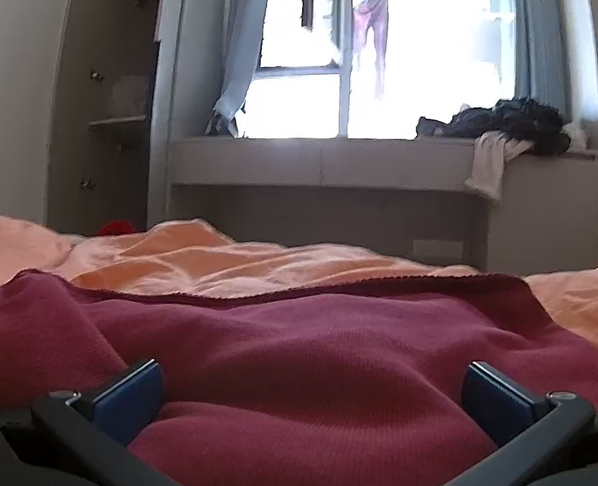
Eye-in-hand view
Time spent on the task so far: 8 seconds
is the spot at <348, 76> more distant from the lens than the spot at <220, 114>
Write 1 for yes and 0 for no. 1
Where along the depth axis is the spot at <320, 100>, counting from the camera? 2.5 metres
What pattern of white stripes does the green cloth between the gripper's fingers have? No stripes; it's plain dark red.
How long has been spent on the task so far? 8 seconds
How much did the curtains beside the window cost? The photo can't show what the curtains cost.
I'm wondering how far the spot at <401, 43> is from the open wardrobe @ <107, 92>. 1.7 metres
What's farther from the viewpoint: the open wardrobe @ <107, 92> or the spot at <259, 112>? the spot at <259, 112>
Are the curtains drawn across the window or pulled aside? Pulled aside.
